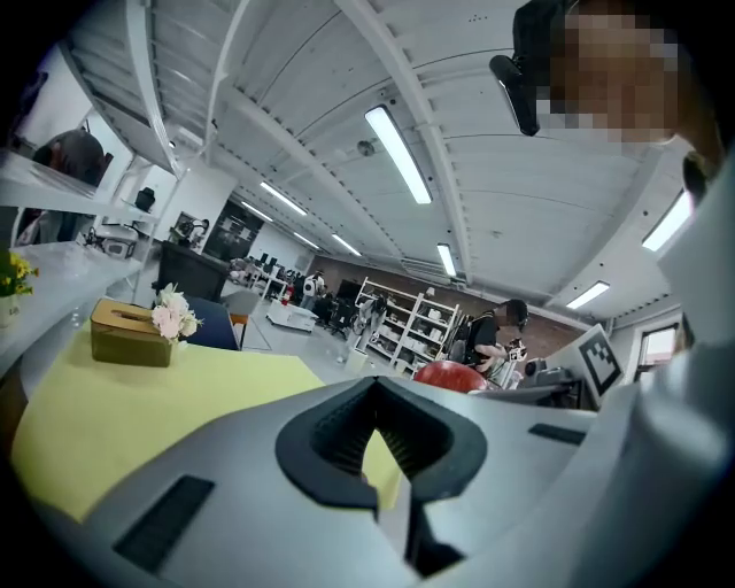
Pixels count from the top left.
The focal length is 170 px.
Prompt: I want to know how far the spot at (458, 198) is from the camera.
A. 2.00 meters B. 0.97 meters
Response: A

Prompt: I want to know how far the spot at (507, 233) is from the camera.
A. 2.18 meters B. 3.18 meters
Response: A

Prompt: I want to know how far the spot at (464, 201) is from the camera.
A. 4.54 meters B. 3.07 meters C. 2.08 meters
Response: C

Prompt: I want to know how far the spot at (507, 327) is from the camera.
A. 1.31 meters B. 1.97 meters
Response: A

